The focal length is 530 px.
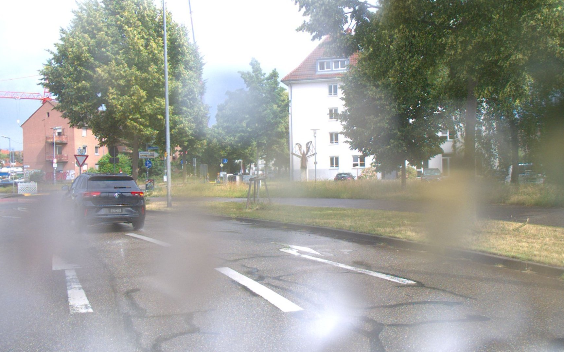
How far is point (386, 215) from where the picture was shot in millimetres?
16683

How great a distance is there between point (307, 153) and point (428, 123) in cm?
3761

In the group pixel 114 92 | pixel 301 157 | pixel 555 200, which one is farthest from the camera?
pixel 301 157

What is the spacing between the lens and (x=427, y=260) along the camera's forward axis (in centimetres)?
912

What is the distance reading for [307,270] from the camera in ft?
27.1

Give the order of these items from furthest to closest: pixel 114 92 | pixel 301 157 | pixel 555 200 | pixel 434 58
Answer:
pixel 301 157 → pixel 114 92 → pixel 555 200 → pixel 434 58

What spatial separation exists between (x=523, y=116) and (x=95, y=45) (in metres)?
20.8

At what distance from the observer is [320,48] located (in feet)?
45.3

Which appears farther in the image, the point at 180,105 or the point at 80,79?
the point at 180,105

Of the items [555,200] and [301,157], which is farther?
[301,157]

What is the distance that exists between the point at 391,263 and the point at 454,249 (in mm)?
1762

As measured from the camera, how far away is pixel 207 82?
1586 inches

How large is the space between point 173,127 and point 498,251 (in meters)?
22.1

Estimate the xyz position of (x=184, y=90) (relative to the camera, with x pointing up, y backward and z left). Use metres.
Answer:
(4.08, -26.47, 4.90)

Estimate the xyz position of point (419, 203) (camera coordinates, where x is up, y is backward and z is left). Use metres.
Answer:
(-1.05, -20.89, -5.46)

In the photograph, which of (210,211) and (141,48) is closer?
(210,211)

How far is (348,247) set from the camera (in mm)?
11072

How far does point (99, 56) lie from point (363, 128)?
13160 mm

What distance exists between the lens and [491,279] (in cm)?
746

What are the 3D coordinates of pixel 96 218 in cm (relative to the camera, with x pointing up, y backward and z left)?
(-102, -1336, 466)

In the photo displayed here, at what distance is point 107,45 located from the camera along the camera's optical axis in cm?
2503

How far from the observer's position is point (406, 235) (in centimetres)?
1144

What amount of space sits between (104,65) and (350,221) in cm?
1758
